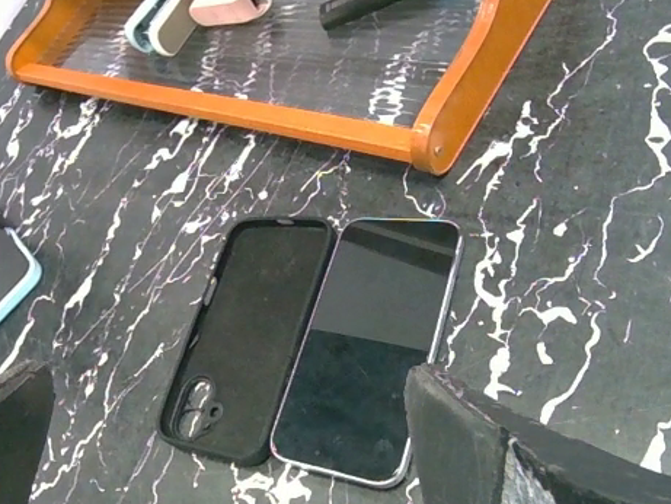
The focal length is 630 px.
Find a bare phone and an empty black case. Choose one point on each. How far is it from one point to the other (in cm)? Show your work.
Bare phone: pixel (370, 347), depth ≈ 32.8 cm
Empty black case: pixel (245, 341), depth ≈ 37.0 cm
Offset in the image plane ≈ 6.6 cm
Depth offset = 37.0 - 32.8 = 4.2 cm
Straight-line distance = sqrt(offset in the image plane^2 + depth offset^2) = sqrt(6.6^2 + 4.2^2) = 7.8 cm
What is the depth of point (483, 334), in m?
0.308
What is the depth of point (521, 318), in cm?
30.3
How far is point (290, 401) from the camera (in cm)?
33.3
